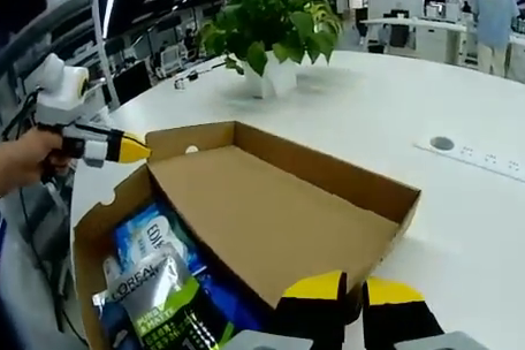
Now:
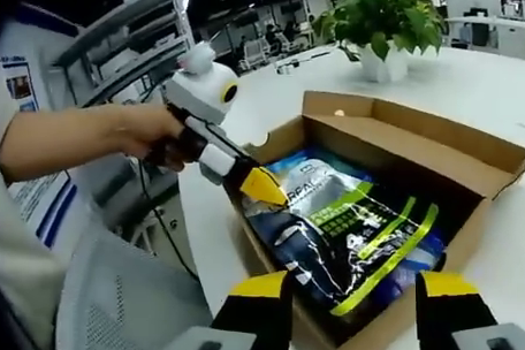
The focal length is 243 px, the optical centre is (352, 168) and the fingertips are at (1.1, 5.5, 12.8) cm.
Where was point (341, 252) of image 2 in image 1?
out of view
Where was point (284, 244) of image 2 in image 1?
[120, 349]
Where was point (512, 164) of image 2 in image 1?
[398, 210]
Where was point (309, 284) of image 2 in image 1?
out of view
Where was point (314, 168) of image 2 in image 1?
[158, 233]
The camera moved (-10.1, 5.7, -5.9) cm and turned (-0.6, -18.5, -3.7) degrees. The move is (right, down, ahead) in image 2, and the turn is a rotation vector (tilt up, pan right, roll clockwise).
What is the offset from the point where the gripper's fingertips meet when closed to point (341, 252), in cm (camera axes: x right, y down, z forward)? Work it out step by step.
Match in image 1: out of view, so can't triangulate
Depth by eye: about 18.0 cm
Right of the camera: about -0.9 cm
Down from the camera: about 6.5 cm
Offset = (right, down, depth) - fingertips = (-0.9, 6.5, 18.0) - (1.1, 5.5, 12.8) = (-2.0, 1.0, 5.2) cm
Between the fingers? no
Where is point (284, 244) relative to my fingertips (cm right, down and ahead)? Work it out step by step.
Match in image 1: (120, 349)
Lens distortion: too large to triangulate
Depth by eye: about 19.4 cm
Right of the camera: about -5.7 cm
Down from the camera: about 6.5 cm
Offset = (right, down, depth) - fingertips = (-5.7, 6.5, 19.4) - (1.1, 5.5, 12.8) = (-6.8, 1.0, 6.6) cm
Between the fingers? no
